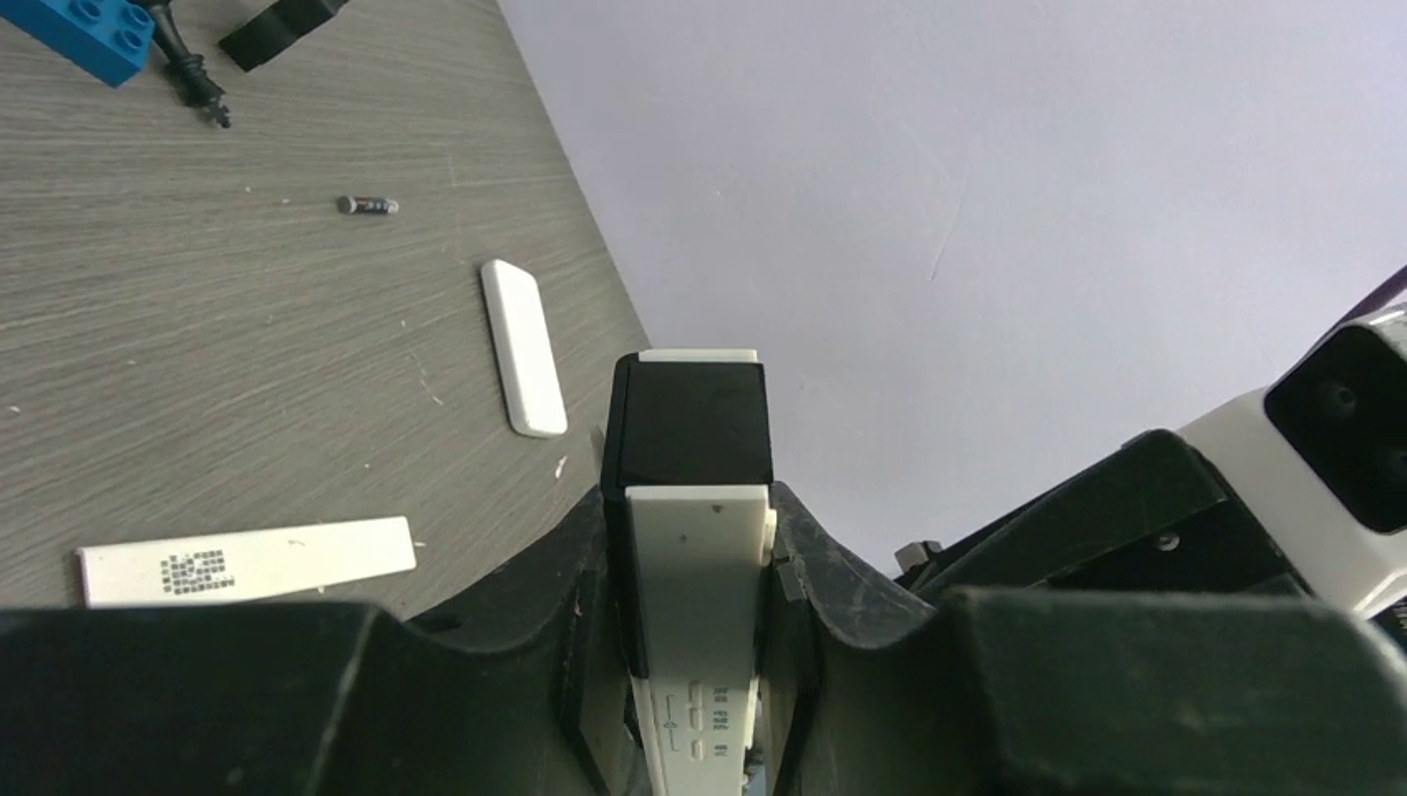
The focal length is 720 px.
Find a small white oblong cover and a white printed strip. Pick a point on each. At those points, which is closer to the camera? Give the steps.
Small white oblong cover: pixel (523, 347), depth: about 52.5 cm
White printed strip: pixel (251, 563), depth: about 29.9 cm
Depths: 29.9 < 52.5
Closer to the camera: white printed strip
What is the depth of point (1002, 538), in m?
0.190
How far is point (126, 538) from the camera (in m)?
0.260
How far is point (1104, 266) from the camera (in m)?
0.722
